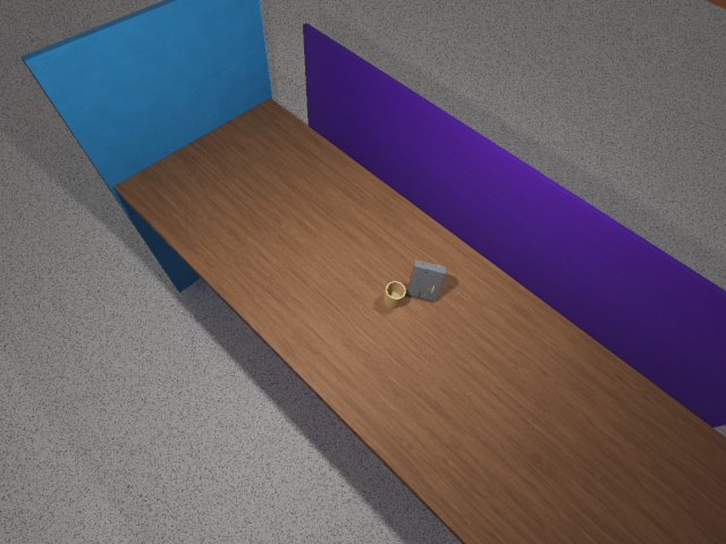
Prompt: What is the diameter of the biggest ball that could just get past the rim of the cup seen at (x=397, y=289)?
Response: 4.9 centimetres.

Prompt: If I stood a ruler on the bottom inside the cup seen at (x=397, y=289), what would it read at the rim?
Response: 5.6 centimetres.

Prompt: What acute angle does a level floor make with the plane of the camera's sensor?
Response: 30 deg.

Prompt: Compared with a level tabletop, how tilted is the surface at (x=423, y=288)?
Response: 71 deg.

